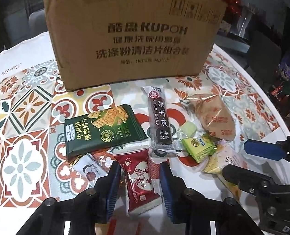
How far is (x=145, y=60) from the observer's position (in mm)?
187

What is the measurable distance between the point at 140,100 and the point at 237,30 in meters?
3.481

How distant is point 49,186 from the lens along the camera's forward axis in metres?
0.109

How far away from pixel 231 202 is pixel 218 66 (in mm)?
321

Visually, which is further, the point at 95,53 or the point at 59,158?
the point at 95,53

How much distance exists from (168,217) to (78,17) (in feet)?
0.719

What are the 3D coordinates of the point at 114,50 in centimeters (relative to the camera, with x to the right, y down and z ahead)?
(-3.7, -8.4, 15.9)

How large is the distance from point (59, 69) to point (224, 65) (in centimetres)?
36.3

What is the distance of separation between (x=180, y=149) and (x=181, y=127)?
24mm

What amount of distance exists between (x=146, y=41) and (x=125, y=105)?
0.087m

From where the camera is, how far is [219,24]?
6.14 inches

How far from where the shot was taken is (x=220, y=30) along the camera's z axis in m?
1.826

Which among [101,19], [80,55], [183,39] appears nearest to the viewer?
[101,19]

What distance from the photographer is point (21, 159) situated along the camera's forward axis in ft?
0.388

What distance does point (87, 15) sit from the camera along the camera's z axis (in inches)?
4.29

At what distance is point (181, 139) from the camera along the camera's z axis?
5.75 inches

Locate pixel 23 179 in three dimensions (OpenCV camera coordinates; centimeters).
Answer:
(-14.0, 6.7, 10.5)

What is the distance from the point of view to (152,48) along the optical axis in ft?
0.569

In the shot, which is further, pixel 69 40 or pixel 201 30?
pixel 201 30

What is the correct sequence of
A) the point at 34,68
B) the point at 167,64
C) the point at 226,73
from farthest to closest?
the point at 226,73
the point at 34,68
the point at 167,64

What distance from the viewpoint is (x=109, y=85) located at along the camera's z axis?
203 mm

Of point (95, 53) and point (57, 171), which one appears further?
point (95, 53)

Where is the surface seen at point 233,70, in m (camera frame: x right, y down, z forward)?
(0.233, -0.129, 0.307)
